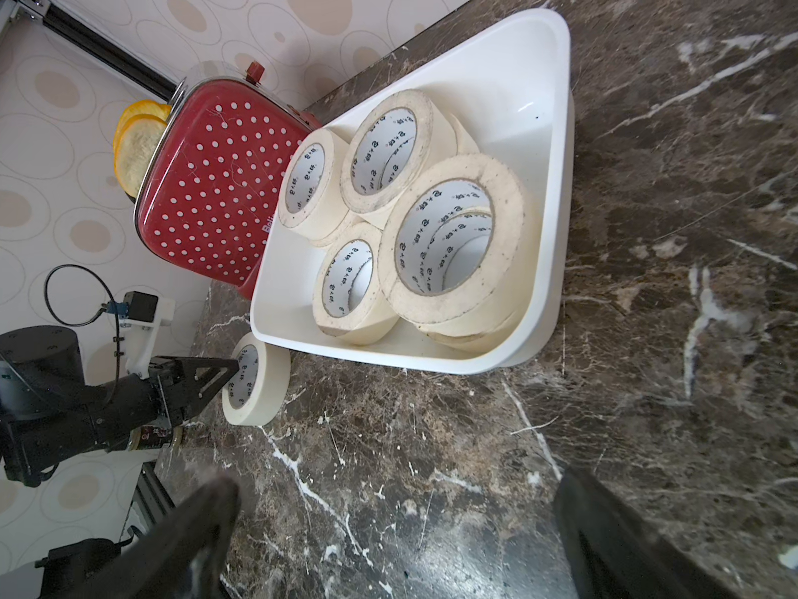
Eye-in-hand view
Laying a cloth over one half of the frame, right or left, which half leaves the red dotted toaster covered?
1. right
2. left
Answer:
2.
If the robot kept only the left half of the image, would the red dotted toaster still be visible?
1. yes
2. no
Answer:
1.
